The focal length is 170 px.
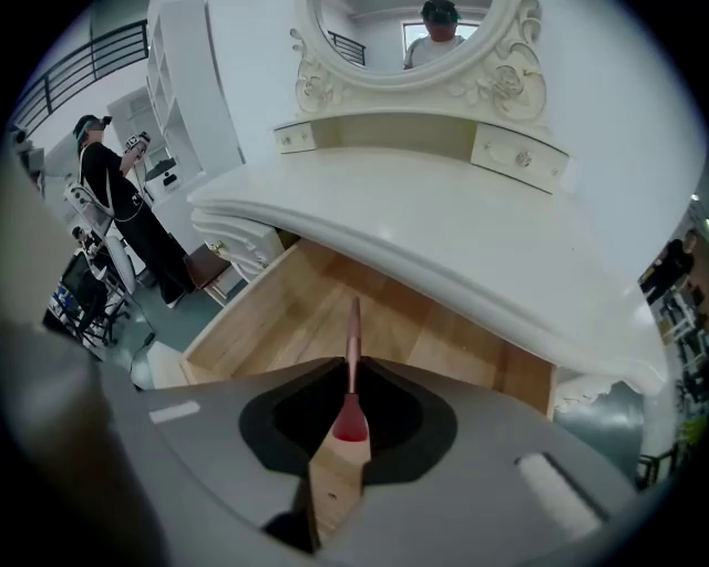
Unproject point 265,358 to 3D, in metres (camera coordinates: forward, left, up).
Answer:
(0.201, 0.121, -0.106)

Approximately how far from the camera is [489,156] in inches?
8.24

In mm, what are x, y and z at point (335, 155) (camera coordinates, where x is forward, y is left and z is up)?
(311, 42, 271)

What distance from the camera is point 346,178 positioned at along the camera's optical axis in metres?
0.20

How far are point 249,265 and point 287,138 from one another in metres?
0.40

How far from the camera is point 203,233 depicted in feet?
1.02

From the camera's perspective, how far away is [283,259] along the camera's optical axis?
199 millimetres

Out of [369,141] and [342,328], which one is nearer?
[342,328]

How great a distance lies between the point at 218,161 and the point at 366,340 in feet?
3.98

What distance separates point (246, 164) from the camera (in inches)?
17.47

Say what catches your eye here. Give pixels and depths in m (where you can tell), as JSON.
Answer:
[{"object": "open drawer", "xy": [239, 322], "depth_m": 0.173}, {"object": "slender pink stick", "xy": [352, 356]}, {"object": "oval mirror", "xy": [415, 33]}, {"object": "white dressing table", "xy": [444, 239], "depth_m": 0.116}]

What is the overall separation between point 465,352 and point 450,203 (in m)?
0.18

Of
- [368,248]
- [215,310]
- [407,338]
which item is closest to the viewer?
[368,248]

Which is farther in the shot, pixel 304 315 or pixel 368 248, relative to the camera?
pixel 304 315

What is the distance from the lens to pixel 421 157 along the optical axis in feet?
0.88

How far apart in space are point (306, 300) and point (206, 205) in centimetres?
28.9

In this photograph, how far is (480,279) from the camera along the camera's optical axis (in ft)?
0.31

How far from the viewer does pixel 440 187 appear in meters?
0.17
